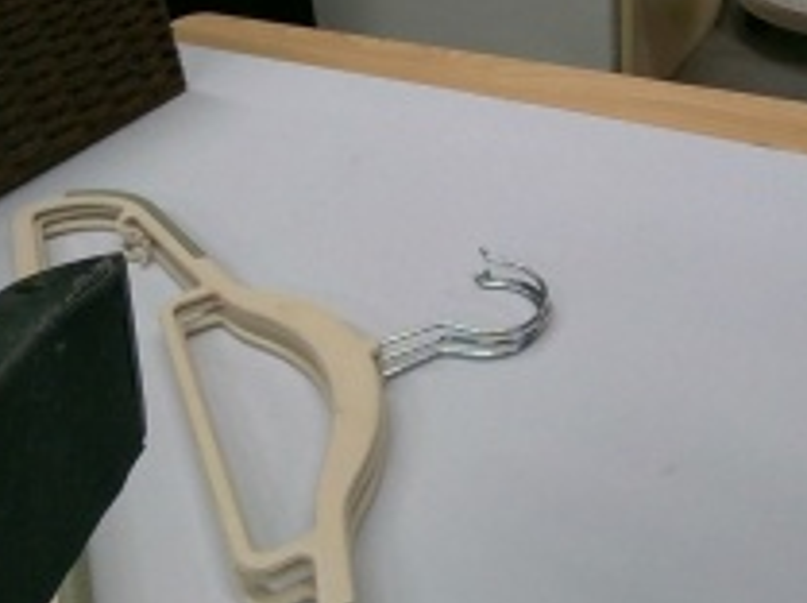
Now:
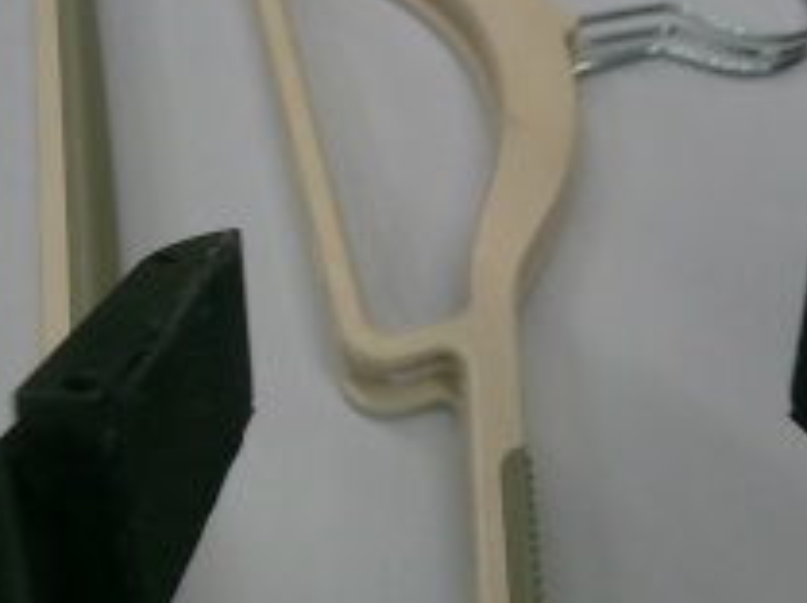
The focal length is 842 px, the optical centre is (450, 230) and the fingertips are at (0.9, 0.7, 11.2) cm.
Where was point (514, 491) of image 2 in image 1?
out of view
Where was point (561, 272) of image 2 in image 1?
[381, 499]
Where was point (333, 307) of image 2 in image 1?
[229, 543]
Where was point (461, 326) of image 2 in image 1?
[310, 537]
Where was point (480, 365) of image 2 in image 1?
[322, 557]
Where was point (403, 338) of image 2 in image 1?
[273, 552]
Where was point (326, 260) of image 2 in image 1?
[224, 517]
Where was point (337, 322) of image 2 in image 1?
[232, 552]
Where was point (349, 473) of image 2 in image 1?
out of view
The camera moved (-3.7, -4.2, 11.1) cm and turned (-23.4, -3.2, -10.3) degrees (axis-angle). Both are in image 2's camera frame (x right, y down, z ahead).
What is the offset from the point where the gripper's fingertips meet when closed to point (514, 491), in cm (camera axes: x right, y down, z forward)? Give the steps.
Same point in image 1: out of view, so can't triangulate
Depth by eye ≈ 15.5 cm
Right of the camera = (x − centre x) × depth / focal length = (514 − 450) × 15.5 / 842 = 1.2 cm
Down from the camera = (y − centre y) × depth / focal length = (491 − 230) × 15.5 / 842 = 4.8 cm
From the fingertips = (right, down, depth) − fingertips = (1.2, 4.8, 15.5) − (0.9, 0.7, 11.2) = (0.3, 4.1, 4.3) cm
Between the fingers? no
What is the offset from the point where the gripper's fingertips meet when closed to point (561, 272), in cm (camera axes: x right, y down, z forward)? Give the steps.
Same point in image 1: (381, 499)
Lens distortion: small
With the camera's turn undone = (381, 499) rotated by (23.4, 3.2, 10.3) degrees = (416, 136)
Parallax in x = 416 − 561 = -145 px
Pixels from centre = 416 − 450 = -34 px
Depth = (focal length × move right − pixels from centre × move ahead) / parallax = (842 × (-3.7) − (-34) × 11.1) / (-145) = (-3115.4 − (-377.4)) / (-145) = -2738 / (-145) = 18.9 cm
Right of the camera = (x − centre x) × depth / focal length = (561 − 450) × 18.9 / 842 = 2.5 cm
Down from the camera = (y − centre y) × depth / focal length = (272 − 230) × 18.9 / 842 = 0.9 cm
From the fingertips = (right, down, depth) − fingertips = (2.5, 0.9, 18.9) − (0.9, 0.7, 11.2) = (1.6, 0.2, 7.7) cm
Between the fingers? no
